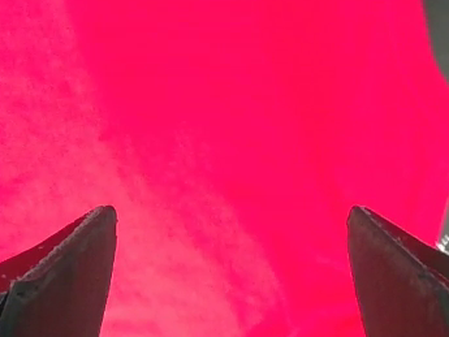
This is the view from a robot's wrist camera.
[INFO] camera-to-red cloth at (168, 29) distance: 10.9 in
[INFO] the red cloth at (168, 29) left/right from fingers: 1.3 in left
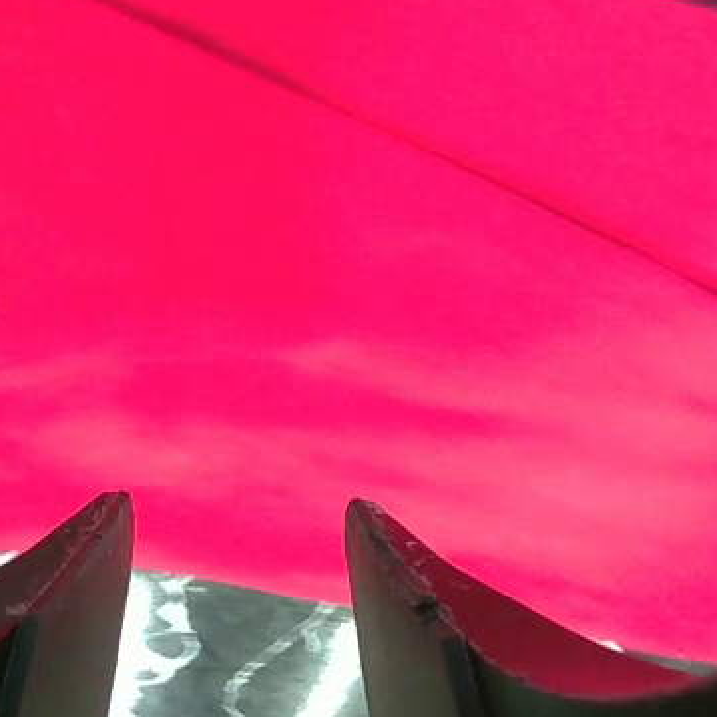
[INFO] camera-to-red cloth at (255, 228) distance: 7.4 in
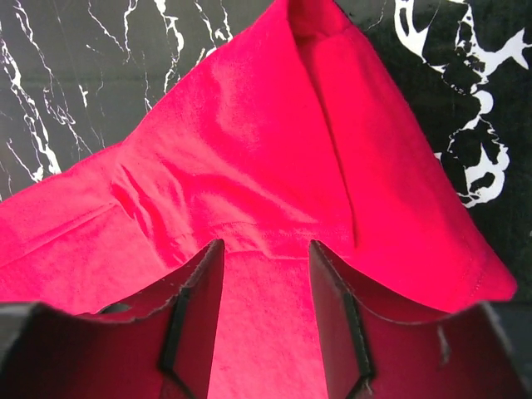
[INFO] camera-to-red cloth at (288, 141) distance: 6.8 in
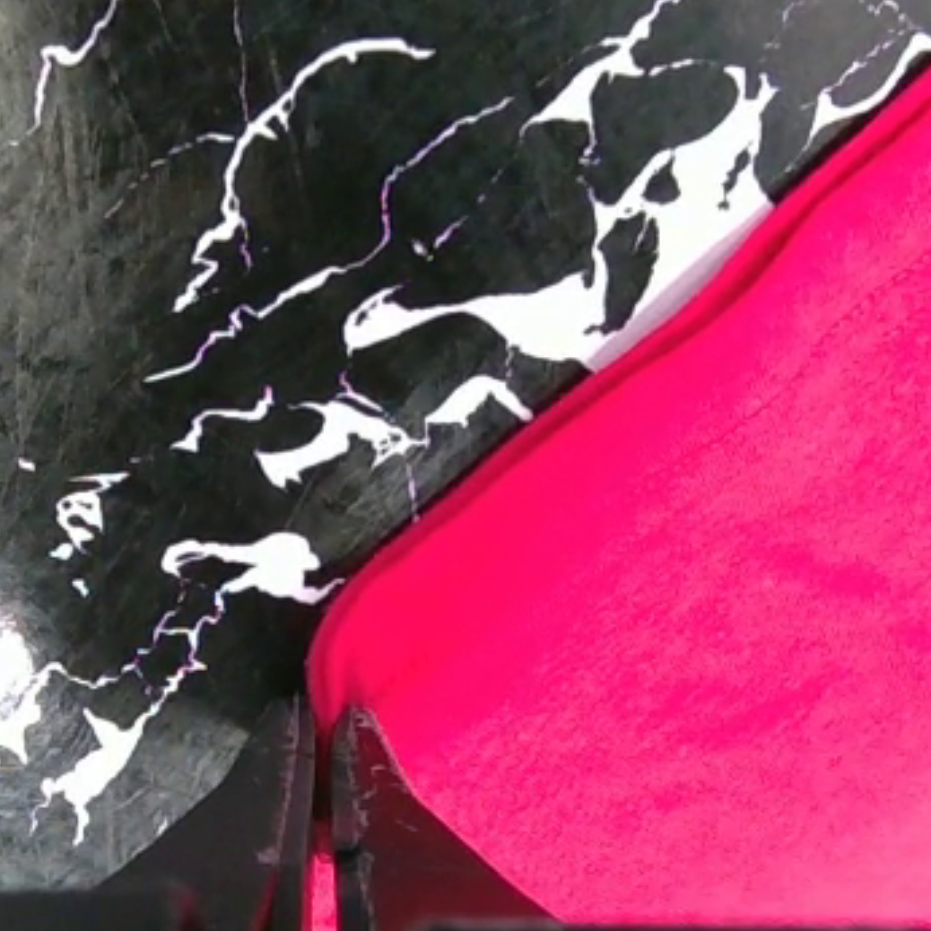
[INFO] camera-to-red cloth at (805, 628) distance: 6.3 in
